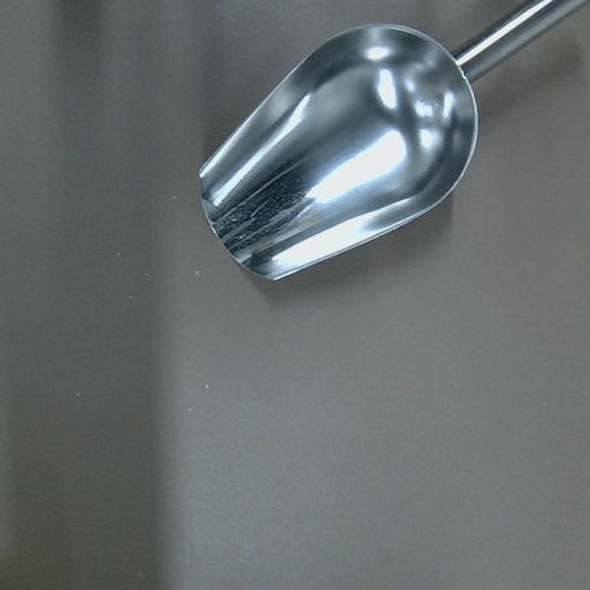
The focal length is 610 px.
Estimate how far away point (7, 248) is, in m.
0.330
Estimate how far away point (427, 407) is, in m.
0.342
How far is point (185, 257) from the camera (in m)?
0.334
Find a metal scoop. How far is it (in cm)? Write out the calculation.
Position in the image: (361, 141)
Endpoints: (363, 26), (471, 155)
Apparent size = √((471 - 363)² + (155 - 26)²) = 168 px
Real size ≈ 8.2 cm
Distance from the camera = focal length · real size / apparent size = 610 · 8.2 / 168 = 29.8 cm
